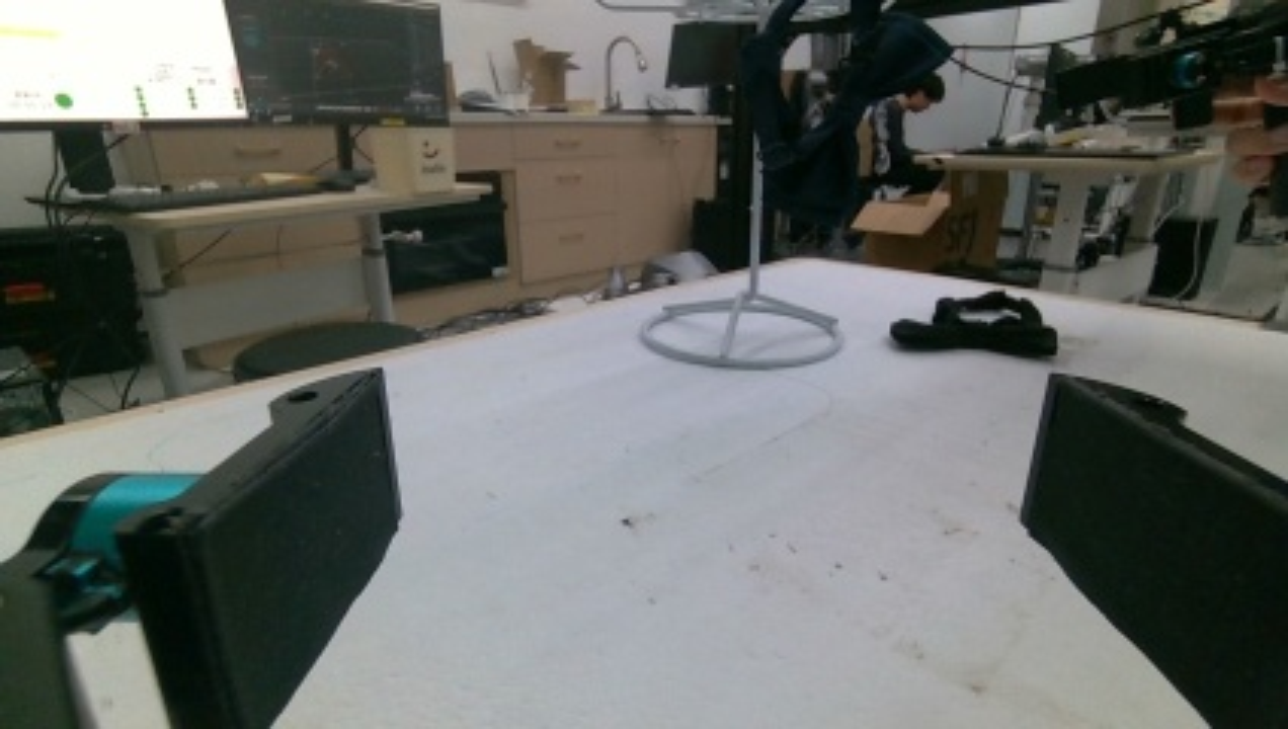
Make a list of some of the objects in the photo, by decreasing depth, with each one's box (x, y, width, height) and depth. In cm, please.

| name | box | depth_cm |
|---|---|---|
| wooden drawer cabinet | [519, 216, 98, 66] | 302.8 |
| computer monitor | [665, 21, 88, 67] | 301.8 |
| cardboard box | [513, 39, 64, 67] | 295.1 |
| cardboard box | [851, 170, 158, 100] | 220.3 |
| black computer tower | [0, 225, 146, 155] | 204.6 |
| computer monitor | [225, 0, 222, 125] | 164.1 |
| cardboard box | [368, 128, 88, 66] | 151.0 |
| computer monitor | [0, 0, 246, 131] | 133.2 |
| black round stool | [234, 322, 188, 61] | 115.8 |
| gray metal stand | [641, 170, 203, 201] | 45.6 |
| black strap | [890, 292, 167, 66] | 42.0 |

